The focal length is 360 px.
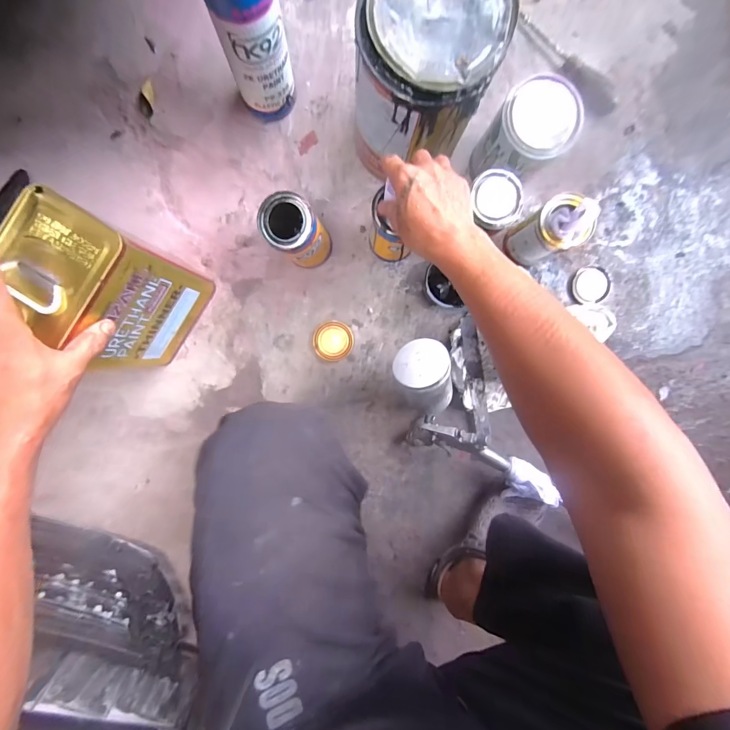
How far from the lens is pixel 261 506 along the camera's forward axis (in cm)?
32.0

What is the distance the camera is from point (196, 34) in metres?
0.551

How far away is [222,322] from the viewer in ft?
1.945

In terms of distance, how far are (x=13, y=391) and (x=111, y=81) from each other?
536 mm

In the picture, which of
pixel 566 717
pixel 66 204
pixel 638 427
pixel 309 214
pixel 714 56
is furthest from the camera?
pixel 714 56

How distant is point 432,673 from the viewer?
0.407 meters

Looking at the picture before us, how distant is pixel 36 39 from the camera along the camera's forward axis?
55.2 centimetres

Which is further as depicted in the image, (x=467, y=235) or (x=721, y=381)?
(x=721, y=381)

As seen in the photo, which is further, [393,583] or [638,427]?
[393,583]

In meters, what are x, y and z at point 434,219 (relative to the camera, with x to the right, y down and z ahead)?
(0.068, -0.142, 0.348)

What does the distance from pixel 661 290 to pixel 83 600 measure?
3.638ft

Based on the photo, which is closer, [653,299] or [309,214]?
[309,214]

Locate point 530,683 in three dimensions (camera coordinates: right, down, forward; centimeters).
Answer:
(16.2, 31.3, 35.1)

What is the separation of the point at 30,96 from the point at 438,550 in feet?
3.265

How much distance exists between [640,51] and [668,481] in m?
0.754

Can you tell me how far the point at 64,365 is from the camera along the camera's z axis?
338 millimetres

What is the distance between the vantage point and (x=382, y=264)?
0.590m

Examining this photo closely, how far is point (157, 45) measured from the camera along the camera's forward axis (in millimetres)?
555

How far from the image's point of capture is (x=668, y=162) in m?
0.596

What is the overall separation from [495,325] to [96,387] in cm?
61.8

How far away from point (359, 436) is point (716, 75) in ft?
2.776

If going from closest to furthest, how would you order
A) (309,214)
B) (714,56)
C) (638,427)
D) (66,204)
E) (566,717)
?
(638,427) < (566,717) < (66,204) < (309,214) < (714,56)

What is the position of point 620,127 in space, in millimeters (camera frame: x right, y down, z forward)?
(420, -390, 587)
